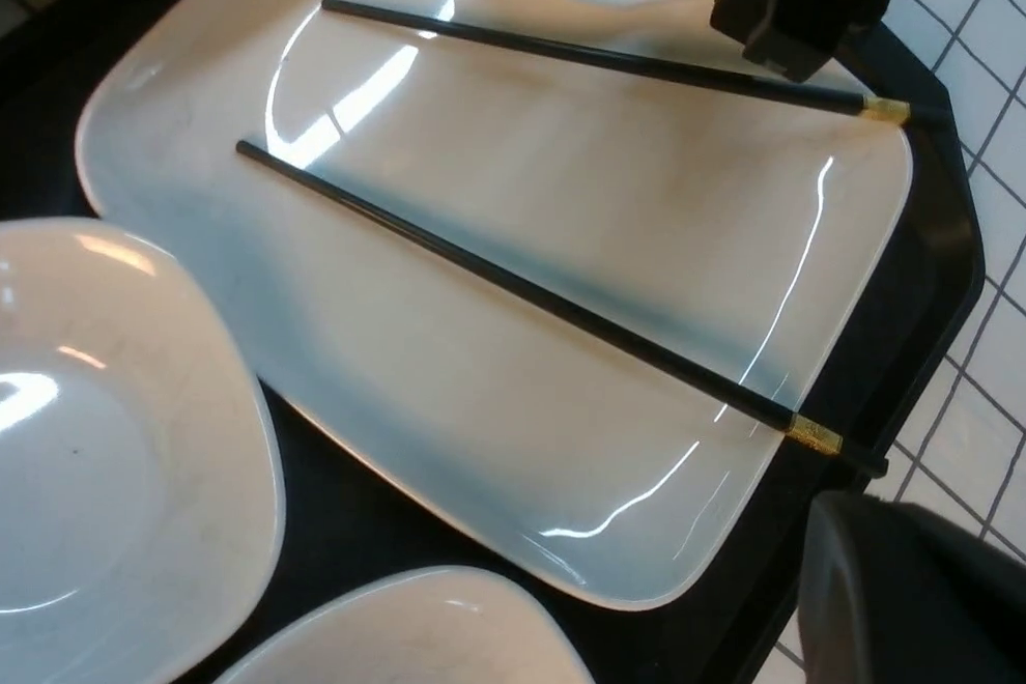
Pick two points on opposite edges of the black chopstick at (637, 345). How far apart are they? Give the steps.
Real size ~ 24.0 cm
Edges: (238, 141), (884, 472)
Size in the image = sqrt((884 - 238)**2 + (472 - 141)**2) = 726 px
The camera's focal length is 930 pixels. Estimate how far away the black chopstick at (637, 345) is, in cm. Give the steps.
Distance = focal length * real size / size in the image = 930 * 24.0 / 726 = 30.7 cm
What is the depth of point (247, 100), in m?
0.295
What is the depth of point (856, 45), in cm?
38.0
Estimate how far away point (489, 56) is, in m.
0.333
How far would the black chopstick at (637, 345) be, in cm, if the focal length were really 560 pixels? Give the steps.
Distance = focal length * real size / size in the image = 560 * 24.0 / 726 = 18.5 cm
